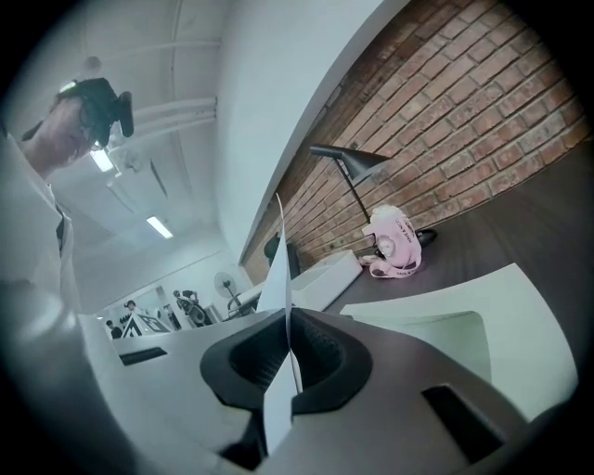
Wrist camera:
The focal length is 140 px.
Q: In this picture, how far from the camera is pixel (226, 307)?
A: It's about 3.4 m away.
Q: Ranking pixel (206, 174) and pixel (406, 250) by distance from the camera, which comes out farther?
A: Pixel (206, 174), I'd say.
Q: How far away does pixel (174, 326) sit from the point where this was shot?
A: I'd estimate 2.5 m.
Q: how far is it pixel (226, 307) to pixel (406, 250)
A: approx 4.2 m
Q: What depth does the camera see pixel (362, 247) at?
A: Pixel (362, 247) sits about 0.7 m away.
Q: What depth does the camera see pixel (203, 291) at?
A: I'd estimate 3.3 m.
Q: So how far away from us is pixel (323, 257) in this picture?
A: 1.0 m, roughly.
